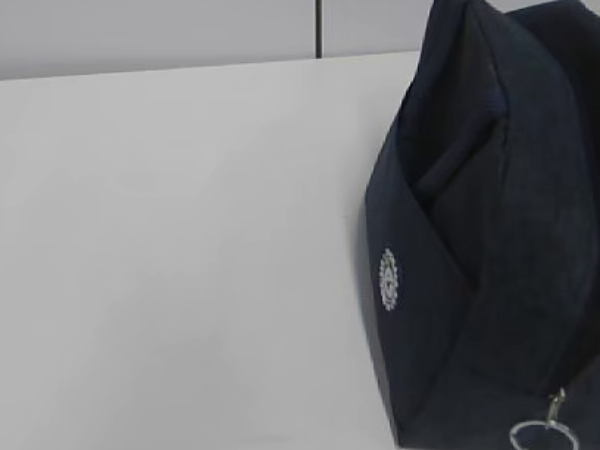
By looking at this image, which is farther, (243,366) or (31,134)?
(31,134)

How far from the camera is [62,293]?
0.47 metres

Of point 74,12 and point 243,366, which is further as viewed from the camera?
point 74,12

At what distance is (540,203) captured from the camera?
0.30 metres

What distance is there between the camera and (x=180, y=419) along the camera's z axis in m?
0.40

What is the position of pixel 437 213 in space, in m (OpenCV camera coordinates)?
(0.068, -0.006, 0.359)

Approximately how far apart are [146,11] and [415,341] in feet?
1.37

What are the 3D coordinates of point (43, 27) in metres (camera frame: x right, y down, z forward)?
(-0.232, -0.179, 0.643)

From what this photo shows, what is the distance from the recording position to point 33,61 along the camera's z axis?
0.67 meters

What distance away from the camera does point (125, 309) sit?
46.2 centimetres

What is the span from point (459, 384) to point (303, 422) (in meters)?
0.10

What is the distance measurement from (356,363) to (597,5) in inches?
17.87

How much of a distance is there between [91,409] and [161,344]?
0.177ft

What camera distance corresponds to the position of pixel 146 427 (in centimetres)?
40.2

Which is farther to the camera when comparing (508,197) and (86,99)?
(86,99)

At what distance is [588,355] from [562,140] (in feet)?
0.31

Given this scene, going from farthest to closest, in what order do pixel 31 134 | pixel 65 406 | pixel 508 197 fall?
1. pixel 31 134
2. pixel 65 406
3. pixel 508 197

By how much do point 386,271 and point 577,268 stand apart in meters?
0.13

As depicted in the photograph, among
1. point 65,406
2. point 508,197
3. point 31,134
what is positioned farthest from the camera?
point 31,134

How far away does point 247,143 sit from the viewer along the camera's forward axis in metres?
0.59

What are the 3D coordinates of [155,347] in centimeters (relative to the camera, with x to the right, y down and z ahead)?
(-8.7, 7.4, 44.0)

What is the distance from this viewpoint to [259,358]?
434 mm

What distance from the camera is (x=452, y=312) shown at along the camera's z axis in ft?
1.10
